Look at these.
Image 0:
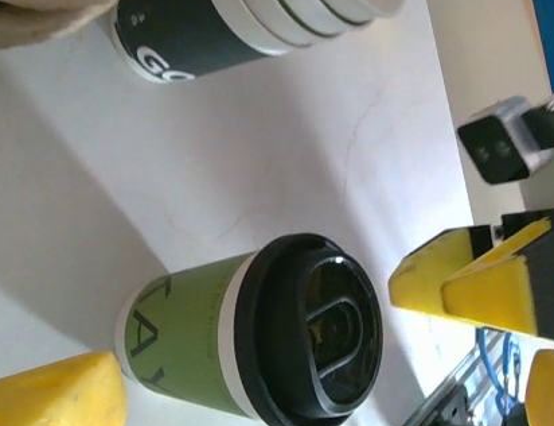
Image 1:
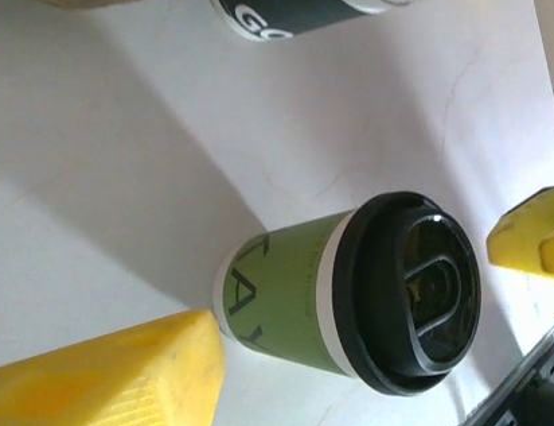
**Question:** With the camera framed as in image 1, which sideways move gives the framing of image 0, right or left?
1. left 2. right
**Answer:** 2. right

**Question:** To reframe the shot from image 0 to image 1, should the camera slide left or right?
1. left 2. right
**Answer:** 1. left

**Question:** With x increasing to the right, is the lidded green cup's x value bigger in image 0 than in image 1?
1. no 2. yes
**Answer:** 1. no

